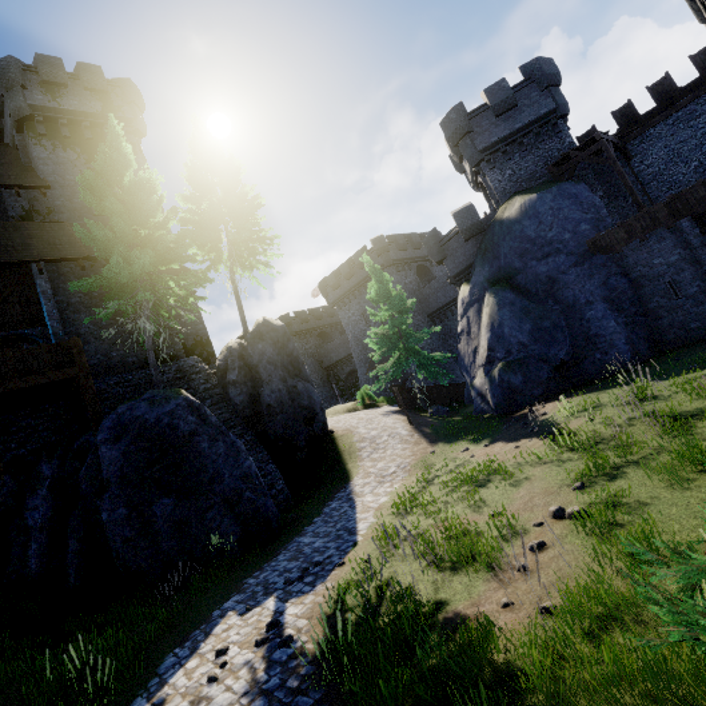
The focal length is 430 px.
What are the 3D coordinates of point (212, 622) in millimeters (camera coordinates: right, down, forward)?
(-3121, 5911, 9705)

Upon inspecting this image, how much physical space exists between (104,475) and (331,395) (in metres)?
43.3

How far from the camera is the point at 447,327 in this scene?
42627mm

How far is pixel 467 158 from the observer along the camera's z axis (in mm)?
26346

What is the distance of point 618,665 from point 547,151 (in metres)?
27.3

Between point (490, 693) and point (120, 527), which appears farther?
point (120, 527)

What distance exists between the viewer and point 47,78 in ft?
75.4

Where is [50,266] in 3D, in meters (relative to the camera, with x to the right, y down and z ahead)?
(-13.54, -3.91, 18.18)

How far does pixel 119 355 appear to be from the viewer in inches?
741

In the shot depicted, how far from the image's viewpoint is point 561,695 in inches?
162

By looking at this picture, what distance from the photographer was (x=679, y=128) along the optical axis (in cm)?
2239

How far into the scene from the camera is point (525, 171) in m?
25.5

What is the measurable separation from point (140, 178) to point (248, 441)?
40.3ft

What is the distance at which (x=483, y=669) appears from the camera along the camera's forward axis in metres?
4.92

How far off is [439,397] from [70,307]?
22.8 meters

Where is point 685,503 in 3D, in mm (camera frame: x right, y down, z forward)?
(4966, 2229, 6839)

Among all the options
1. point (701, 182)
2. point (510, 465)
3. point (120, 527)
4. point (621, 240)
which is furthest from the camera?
point (621, 240)

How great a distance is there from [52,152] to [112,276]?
1340 centimetres

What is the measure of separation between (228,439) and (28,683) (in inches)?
305

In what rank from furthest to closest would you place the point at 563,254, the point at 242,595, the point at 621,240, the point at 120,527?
the point at 563,254 > the point at 621,240 > the point at 120,527 > the point at 242,595

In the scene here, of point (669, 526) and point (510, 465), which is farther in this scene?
point (510, 465)

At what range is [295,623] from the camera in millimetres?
8045
